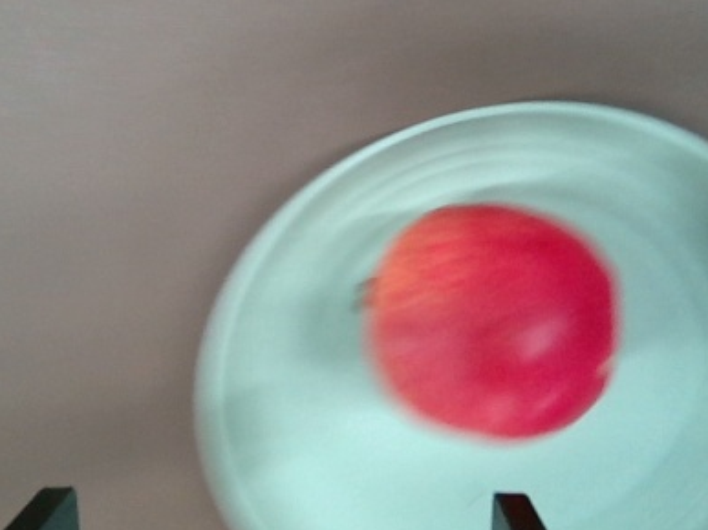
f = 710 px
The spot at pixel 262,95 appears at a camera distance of 252 millimeters.
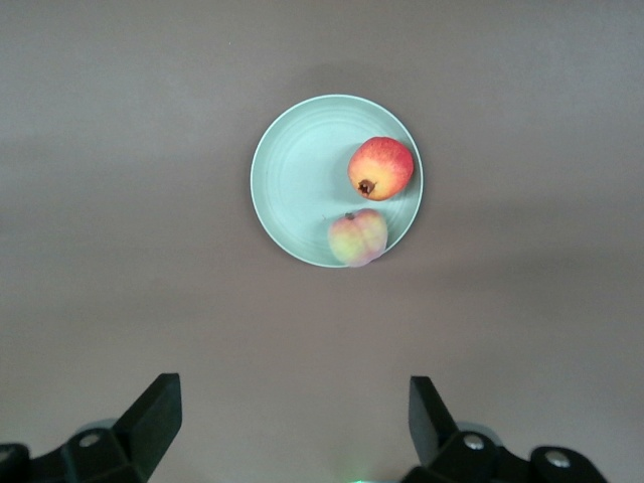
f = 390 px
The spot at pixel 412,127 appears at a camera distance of 514 millimeters.
